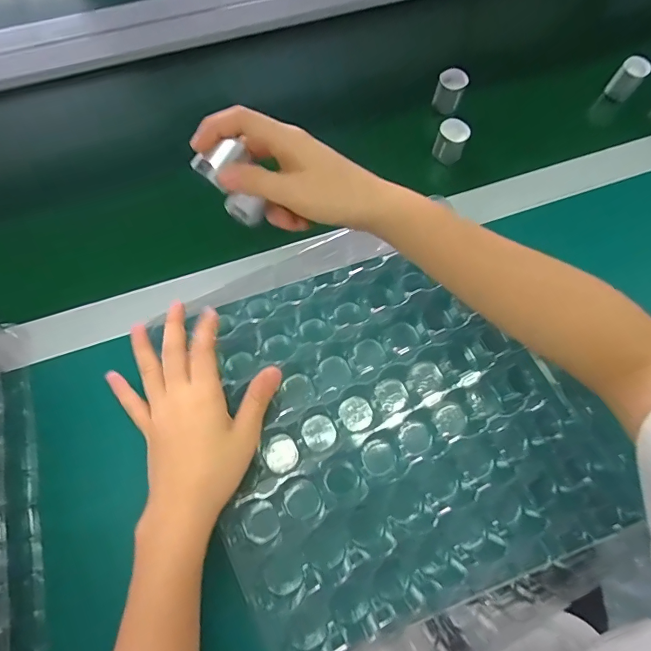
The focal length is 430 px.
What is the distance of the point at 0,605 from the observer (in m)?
0.281

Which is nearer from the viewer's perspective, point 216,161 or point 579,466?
point 216,161

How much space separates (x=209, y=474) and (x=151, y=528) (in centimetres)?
4.7

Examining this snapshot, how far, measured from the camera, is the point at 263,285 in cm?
37.8

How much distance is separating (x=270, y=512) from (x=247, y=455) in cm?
6.5

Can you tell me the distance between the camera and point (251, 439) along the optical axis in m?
0.301

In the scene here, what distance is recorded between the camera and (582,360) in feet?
1.003

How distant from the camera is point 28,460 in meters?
0.344

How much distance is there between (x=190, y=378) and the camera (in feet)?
0.994

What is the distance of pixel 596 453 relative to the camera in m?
0.348

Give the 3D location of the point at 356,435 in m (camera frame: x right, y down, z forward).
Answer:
(0.027, 0.094, 0.364)

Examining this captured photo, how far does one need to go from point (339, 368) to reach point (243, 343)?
8.6cm

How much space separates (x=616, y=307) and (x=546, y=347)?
5.2 cm

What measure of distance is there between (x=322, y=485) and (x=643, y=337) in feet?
0.829

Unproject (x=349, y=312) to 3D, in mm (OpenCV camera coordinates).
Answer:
(22, -12, 393)

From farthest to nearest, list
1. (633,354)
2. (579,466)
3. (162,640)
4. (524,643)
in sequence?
(524,643) > (579,466) > (633,354) > (162,640)

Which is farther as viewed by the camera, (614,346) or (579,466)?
(579,466)

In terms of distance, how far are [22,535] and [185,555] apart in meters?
0.161

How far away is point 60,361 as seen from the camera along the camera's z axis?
391 millimetres

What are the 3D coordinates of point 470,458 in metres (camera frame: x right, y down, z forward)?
(0.128, 0.117, 0.376)

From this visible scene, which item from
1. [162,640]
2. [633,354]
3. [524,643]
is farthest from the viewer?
[524,643]

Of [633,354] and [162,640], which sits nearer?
[162,640]

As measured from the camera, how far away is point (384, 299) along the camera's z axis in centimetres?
40.3
